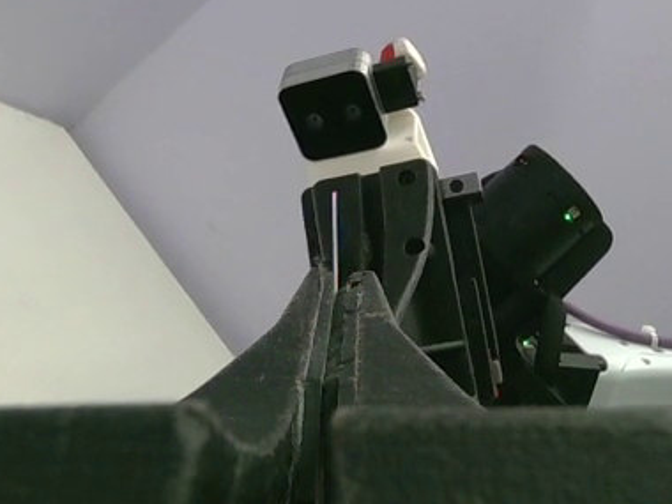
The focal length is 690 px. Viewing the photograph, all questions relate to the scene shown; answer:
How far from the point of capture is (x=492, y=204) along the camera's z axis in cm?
35.8

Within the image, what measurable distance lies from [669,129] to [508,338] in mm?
546

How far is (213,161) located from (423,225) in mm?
715

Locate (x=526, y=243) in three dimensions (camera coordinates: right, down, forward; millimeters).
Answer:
(98, -5, 352)

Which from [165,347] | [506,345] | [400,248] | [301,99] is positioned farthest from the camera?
[165,347]

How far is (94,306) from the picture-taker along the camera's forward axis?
2.278 feet

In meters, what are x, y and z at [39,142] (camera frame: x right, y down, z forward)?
(-0.368, -0.137, 0.875)

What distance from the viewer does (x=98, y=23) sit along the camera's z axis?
0.86m

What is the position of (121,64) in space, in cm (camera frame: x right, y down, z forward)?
(-29.5, -25.8, 95.3)

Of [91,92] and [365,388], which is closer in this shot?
[365,388]

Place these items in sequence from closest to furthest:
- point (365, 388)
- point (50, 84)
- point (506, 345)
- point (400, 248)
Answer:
point (365, 388), point (400, 248), point (506, 345), point (50, 84)

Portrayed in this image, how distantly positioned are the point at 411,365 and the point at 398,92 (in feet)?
0.75

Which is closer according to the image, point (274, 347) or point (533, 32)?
point (274, 347)

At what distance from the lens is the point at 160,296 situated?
83.5 cm

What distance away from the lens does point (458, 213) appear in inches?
11.87

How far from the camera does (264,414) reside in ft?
0.25

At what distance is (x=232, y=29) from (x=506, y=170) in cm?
68.3

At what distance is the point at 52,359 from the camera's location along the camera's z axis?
575mm

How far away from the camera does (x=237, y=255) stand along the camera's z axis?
0.92m

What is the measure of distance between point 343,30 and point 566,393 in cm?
65.2

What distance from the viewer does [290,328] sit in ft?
0.36

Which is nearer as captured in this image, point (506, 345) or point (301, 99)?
point (301, 99)

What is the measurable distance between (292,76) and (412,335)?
127mm
